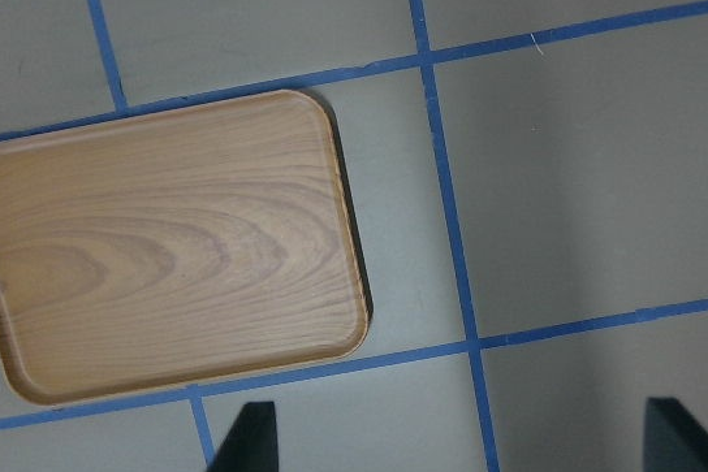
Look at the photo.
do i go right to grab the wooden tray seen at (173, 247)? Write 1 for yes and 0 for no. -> 0
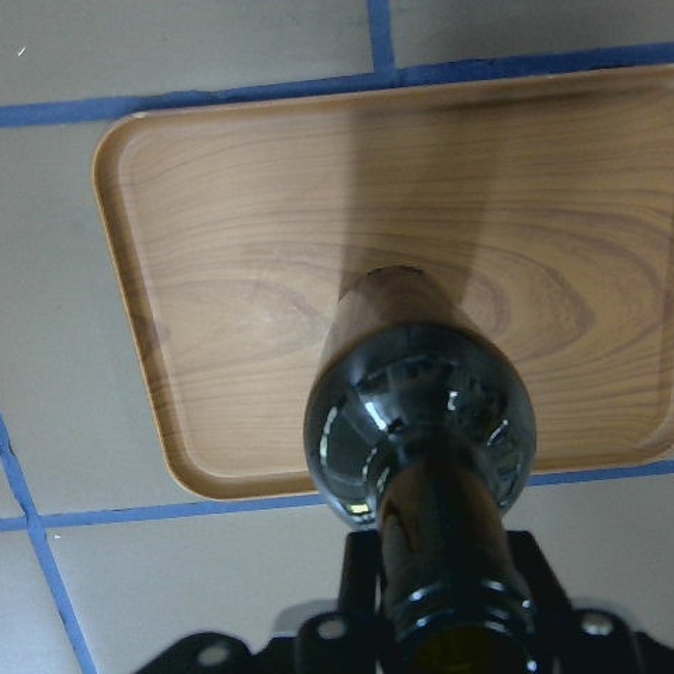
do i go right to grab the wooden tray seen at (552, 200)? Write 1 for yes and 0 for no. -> 1
